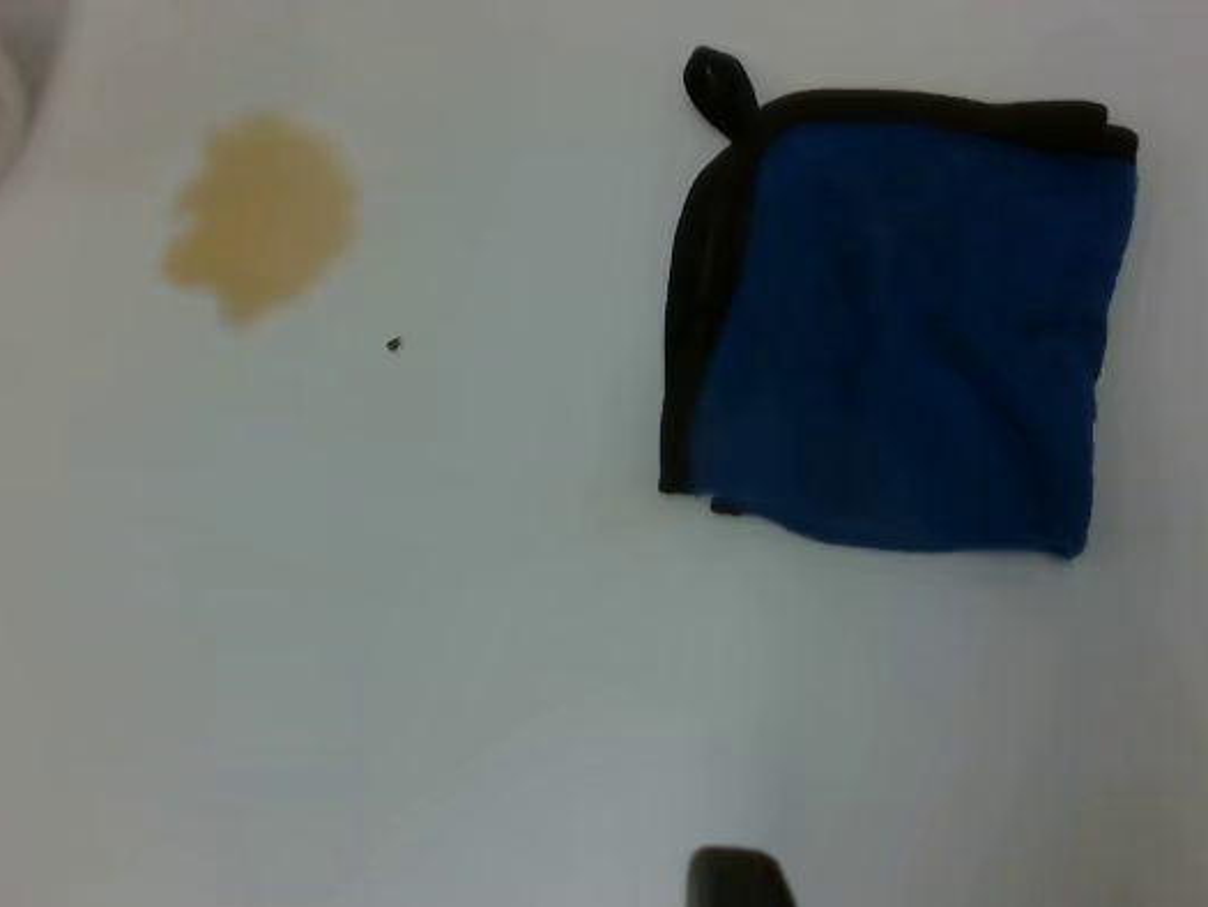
Is the rag more than 5 centimeters wide, edge to edge? Yes or no? Yes.
Estimate how far from the lens the stain is. [centimeters] Just the number. 40.5
What's the z-distance of the rag from the camera, in centimeters? Just the number. 35.8
